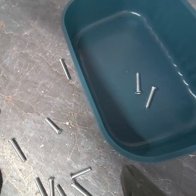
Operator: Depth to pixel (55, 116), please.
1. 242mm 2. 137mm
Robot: 1. 242mm
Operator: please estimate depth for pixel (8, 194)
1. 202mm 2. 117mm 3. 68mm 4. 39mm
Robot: 1. 202mm
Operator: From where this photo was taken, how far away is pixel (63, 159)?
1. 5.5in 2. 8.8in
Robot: 2. 8.8in
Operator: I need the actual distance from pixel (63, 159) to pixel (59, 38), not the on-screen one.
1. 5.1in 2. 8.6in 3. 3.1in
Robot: 2. 8.6in
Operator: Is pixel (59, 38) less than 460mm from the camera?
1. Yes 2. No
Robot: 1. Yes
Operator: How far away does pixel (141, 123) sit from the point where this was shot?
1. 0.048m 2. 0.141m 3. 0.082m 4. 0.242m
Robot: 4. 0.242m
